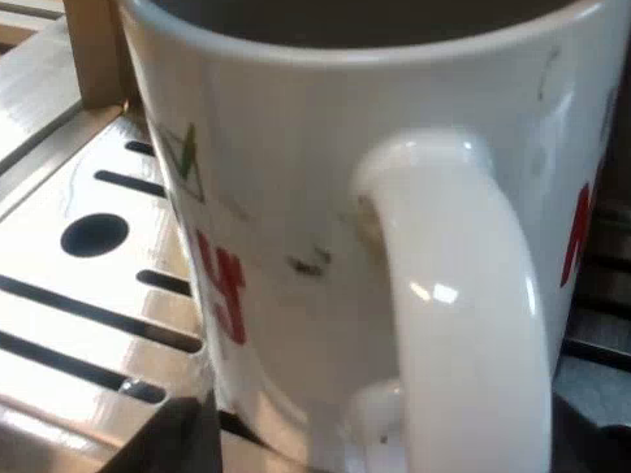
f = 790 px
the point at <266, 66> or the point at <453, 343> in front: the point at <453, 343>
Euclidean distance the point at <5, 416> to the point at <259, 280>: 8.7 cm
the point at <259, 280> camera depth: 13.4 cm
